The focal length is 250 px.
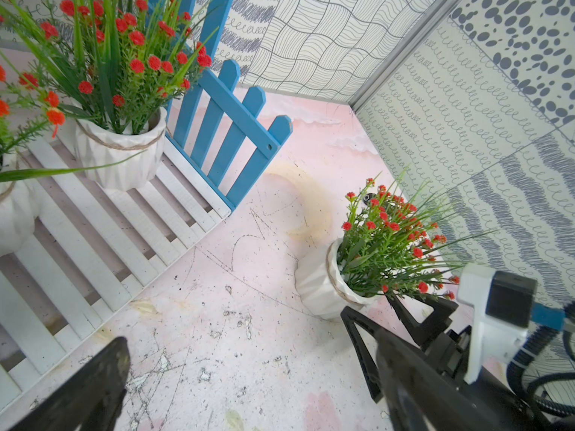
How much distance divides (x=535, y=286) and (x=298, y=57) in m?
0.534

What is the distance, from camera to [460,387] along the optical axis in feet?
0.810

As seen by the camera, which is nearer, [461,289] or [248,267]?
[461,289]

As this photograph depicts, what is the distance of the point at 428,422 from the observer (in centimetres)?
8.4

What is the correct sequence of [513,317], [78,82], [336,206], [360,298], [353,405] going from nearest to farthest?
1. [78,82]
2. [513,317]
3. [360,298]
4. [353,405]
5. [336,206]

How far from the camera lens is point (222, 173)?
322mm

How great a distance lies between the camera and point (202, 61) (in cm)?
20.1

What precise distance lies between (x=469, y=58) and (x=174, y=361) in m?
0.770

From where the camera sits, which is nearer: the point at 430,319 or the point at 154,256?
the point at 154,256

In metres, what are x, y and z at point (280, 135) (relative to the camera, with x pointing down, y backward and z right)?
(-0.076, -0.254, -0.009)

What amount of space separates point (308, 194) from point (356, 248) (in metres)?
0.208

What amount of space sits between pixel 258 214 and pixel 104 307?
0.746 feet

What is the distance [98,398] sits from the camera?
0.236ft

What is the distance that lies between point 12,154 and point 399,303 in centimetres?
42.3

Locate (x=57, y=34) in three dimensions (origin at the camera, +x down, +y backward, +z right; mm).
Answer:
(-108, -139, -146)

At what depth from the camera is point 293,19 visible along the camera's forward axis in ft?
1.566

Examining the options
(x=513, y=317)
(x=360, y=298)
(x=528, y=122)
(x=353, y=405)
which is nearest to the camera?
(x=513, y=317)

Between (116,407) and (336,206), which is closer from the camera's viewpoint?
(116,407)

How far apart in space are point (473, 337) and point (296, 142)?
401mm

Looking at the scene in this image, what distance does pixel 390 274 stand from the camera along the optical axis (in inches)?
12.56

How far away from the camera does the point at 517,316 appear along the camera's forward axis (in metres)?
0.223

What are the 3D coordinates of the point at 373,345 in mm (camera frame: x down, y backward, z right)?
(137, -305, 94)

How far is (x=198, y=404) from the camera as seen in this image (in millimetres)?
244
